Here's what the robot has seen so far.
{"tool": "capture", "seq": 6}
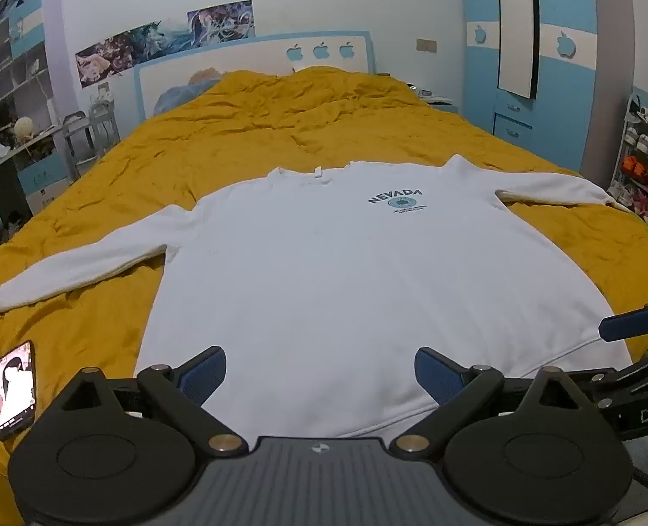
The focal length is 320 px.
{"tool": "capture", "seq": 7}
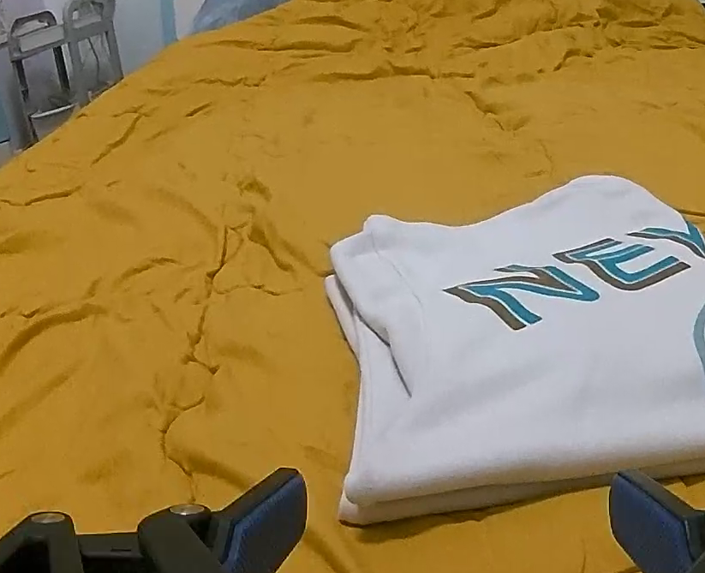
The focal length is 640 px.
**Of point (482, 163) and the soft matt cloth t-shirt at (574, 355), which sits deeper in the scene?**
Between point (482, 163) and the soft matt cloth t-shirt at (574, 355), the object deeper in the scene is point (482, 163).

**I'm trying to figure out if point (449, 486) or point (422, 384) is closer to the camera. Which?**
Of point (449, 486) and point (422, 384), nearest the camera position is point (449, 486).

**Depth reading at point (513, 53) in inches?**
The estimated depth of point (513, 53) from the camera is 44 inches.

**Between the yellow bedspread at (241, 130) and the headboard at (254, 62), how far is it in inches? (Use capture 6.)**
Going straight from the headboard at (254, 62) to the yellow bedspread at (241, 130) covers 38 inches.

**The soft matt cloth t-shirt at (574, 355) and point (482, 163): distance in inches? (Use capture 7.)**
In the real scene, the soft matt cloth t-shirt at (574, 355) and point (482, 163) are separated by 16 inches, point to point.

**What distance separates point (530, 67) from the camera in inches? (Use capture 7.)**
Along the camera's viewing axis, point (530, 67) is 42 inches out.

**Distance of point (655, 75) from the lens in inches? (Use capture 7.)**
Point (655, 75) appears at a camera distance of 37 inches.

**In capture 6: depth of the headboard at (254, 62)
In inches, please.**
The photo places the headboard at (254, 62) at a depth of 66 inches.

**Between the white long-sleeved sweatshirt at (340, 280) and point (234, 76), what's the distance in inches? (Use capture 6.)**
distance from the white long-sleeved sweatshirt at (340, 280) to point (234, 76) is roughly 62 inches

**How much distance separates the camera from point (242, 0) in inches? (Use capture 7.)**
The z-distance from the camera to point (242, 0) is 61 inches.

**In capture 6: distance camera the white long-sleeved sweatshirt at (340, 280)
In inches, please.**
Along the camera's viewing axis, the white long-sleeved sweatshirt at (340, 280) is 13 inches out.

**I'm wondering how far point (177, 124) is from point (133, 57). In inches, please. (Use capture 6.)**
distance from point (133, 57) to point (177, 124) is roughly 41 inches

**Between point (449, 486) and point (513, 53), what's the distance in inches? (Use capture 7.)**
As the crow flies, point (449, 486) to point (513, 53) is 42 inches.

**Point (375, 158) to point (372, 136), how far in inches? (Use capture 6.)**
A straight line from point (375, 158) to point (372, 136) would be 7 inches long.

